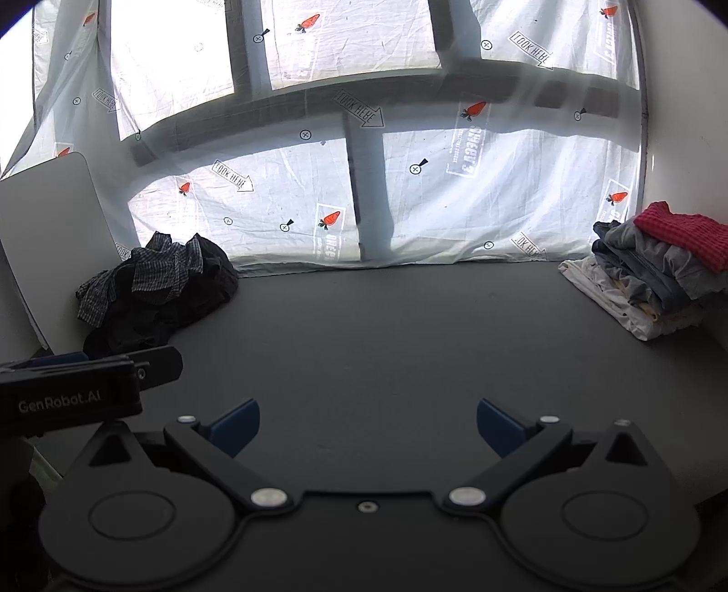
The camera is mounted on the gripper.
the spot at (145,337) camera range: 69 cm
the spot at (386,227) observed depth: 89 cm
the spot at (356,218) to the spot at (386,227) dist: 9 cm
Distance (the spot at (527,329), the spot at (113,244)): 117 cm
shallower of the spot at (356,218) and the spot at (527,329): the spot at (527,329)
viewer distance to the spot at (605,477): 5 cm
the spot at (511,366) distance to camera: 54 cm
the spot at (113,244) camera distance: 83 cm
